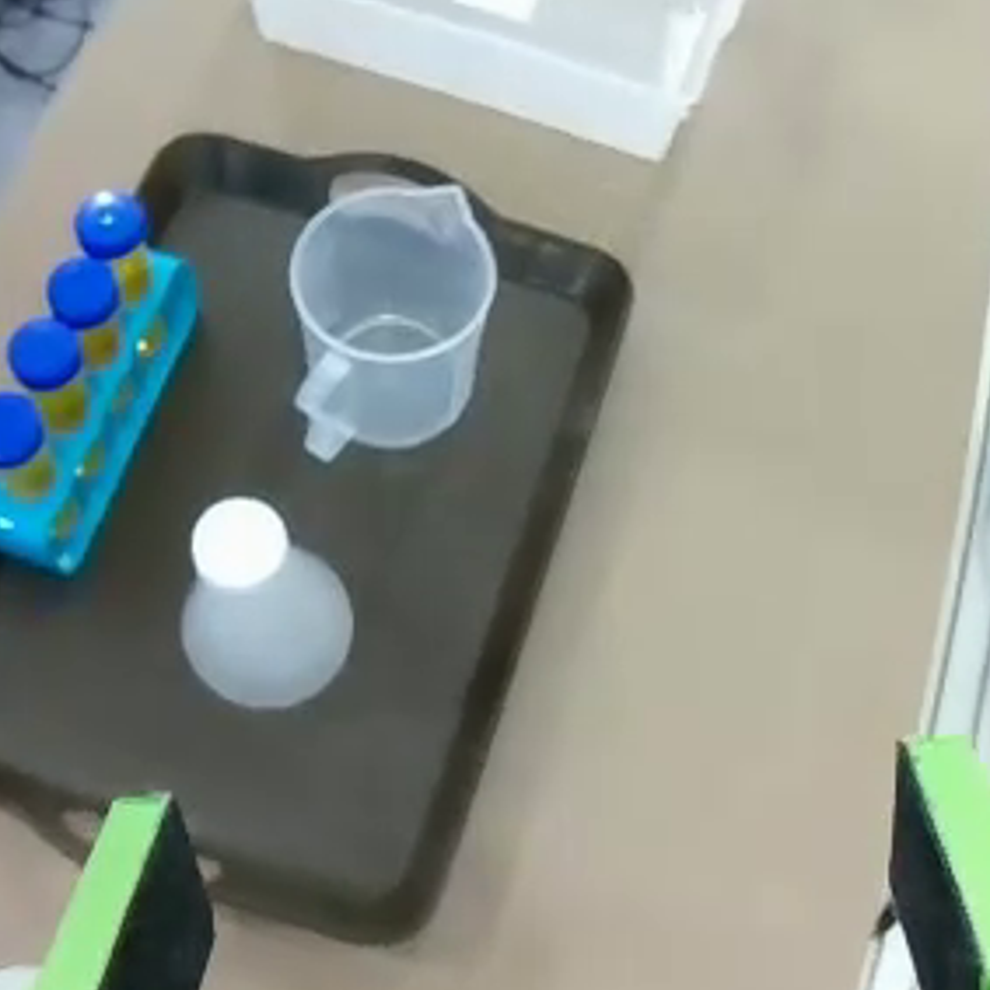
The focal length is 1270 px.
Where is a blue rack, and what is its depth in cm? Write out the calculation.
Pixel: (50, 529)
Endpoints: (17, 558), (167, 258)
Span in the image = sqrt((167 - 17)**2 + (558 - 258)**2) = 335 px
Actual span ~ 17.4 cm
Depth = focal length * actual span / span in the image = 1270 * 17.4 / 335 = 66.0 cm
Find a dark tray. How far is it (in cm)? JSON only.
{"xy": [50, 697], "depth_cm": 61.8}
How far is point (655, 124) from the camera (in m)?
0.72
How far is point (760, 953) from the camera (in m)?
0.58
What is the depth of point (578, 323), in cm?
71.0
